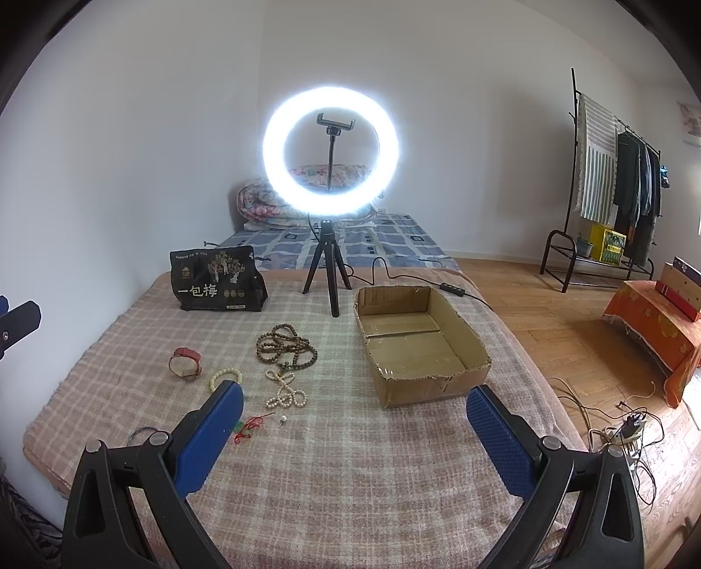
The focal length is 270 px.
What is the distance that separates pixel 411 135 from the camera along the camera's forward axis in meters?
1.51

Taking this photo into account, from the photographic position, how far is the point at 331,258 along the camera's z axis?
57.4 centimetres

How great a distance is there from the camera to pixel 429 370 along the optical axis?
1.333ft

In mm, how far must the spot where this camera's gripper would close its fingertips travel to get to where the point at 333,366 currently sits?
310

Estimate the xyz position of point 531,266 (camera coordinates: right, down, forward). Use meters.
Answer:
(1.470, -0.308, 1.847)

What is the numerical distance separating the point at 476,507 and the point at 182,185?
1.18 m

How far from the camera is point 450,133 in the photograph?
1484 millimetres

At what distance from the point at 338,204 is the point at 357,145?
1312mm

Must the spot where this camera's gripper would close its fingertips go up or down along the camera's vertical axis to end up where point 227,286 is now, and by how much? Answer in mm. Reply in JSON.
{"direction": "up", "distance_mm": 78}

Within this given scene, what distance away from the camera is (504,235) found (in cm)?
181.9

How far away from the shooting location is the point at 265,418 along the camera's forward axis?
33.5 centimetres

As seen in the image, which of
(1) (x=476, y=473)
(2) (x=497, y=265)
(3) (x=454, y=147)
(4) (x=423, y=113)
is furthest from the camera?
(2) (x=497, y=265)

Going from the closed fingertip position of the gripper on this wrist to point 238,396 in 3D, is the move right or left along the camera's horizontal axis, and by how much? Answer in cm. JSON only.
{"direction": "left", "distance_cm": 4.8}

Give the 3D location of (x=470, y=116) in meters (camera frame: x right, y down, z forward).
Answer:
(0.820, -1.303, 1.403)

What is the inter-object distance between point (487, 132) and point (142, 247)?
2.08 meters

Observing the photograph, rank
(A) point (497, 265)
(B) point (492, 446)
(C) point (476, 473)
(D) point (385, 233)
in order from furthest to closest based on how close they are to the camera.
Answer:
(A) point (497, 265), (D) point (385, 233), (C) point (476, 473), (B) point (492, 446)

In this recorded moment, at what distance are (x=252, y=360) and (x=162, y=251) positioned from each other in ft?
2.03

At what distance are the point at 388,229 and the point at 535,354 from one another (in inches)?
36.88

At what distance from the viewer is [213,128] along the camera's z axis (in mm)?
906

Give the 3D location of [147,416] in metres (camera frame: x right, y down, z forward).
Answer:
(-0.320, 0.175, 0.304)

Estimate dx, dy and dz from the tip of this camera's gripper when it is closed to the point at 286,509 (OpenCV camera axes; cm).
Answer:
(-7.3, 18.6, 9.5)

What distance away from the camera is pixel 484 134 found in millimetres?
1458

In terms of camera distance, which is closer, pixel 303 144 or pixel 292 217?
pixel 292 217

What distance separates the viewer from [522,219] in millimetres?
1740

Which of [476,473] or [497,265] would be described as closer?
[476,473]

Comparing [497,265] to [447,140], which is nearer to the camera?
[447,140]

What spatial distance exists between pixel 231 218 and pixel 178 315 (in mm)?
887
